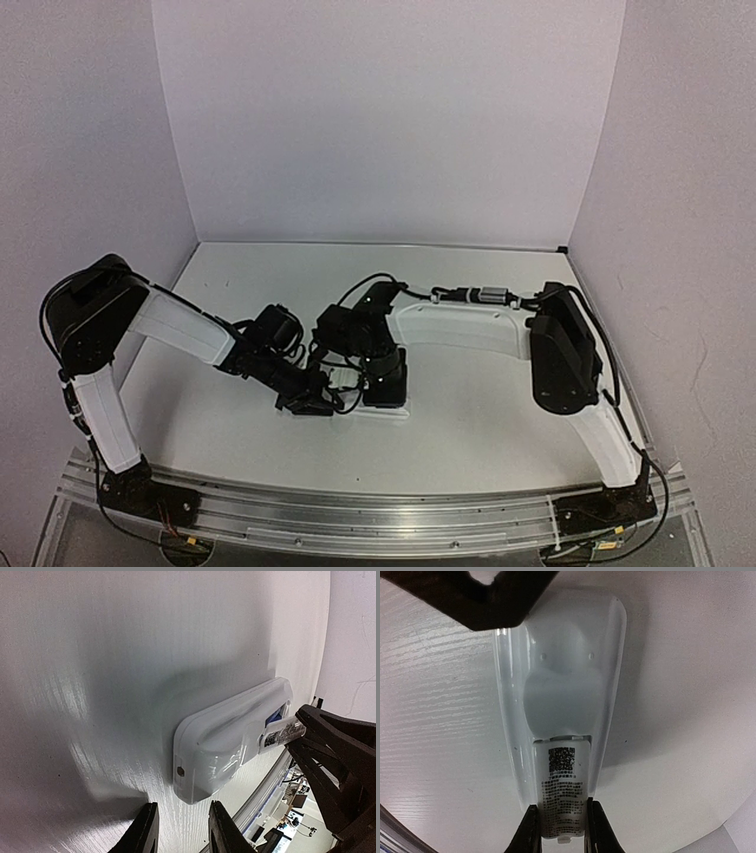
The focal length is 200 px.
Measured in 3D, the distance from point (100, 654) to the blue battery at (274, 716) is 4 in.
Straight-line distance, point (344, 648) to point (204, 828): 25 in.
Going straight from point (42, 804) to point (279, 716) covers 6 in.
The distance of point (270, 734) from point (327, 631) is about 23 in.
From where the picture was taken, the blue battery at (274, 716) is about 5 in away.
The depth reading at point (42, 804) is 2 in.
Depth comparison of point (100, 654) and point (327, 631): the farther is point (327, 631).
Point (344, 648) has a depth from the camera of 18 in.
